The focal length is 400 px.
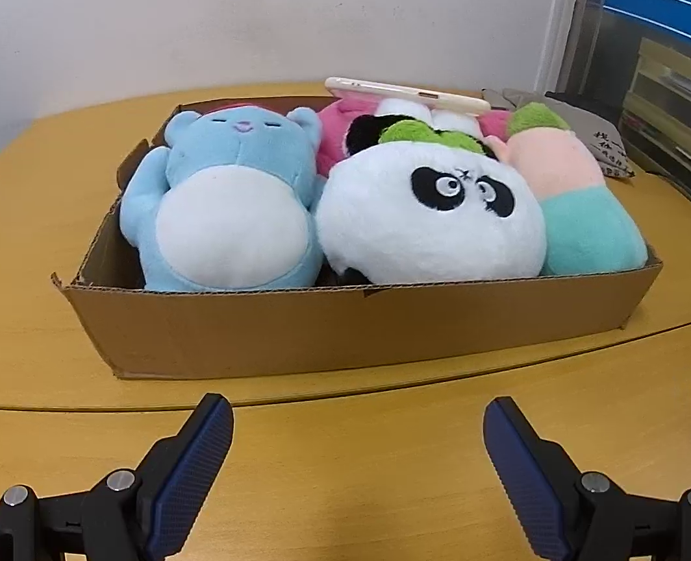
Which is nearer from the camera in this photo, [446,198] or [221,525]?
[221,525]

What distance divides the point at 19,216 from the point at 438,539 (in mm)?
596

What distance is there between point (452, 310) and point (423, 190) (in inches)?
3.08

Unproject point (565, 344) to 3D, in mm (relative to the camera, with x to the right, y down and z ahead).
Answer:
(192, 55, 309)

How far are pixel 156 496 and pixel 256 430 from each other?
0.179 m

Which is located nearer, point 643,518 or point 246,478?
point 643,518

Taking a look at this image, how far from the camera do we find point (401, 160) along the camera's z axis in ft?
0.790

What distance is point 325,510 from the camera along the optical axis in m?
0.206

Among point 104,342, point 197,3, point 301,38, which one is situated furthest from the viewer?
point 301,38

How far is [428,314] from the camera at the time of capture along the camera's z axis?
247 mm

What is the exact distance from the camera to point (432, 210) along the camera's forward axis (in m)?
0.236

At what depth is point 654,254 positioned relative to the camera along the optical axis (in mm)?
287

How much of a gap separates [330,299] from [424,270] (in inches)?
2.39

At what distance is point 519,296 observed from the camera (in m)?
0.250

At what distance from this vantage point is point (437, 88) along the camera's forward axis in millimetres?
913

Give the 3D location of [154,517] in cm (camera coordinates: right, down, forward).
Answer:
(-4.1, 5.0, 6.7)

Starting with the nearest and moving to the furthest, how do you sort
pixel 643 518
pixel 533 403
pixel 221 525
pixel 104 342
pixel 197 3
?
1. pixel 643 518
2. pixel 221 525
3. pixel 104 342
4. pixel 533 403
5. pixel 197 3

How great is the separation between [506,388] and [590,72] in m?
1.082

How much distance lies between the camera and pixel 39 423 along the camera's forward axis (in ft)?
0.720

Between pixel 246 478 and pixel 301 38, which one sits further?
pixel 301 38

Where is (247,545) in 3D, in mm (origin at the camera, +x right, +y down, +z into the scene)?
(-56, 149, 186)

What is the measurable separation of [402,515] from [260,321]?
0.142 metres

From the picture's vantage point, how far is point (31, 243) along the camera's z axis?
1.208 feet
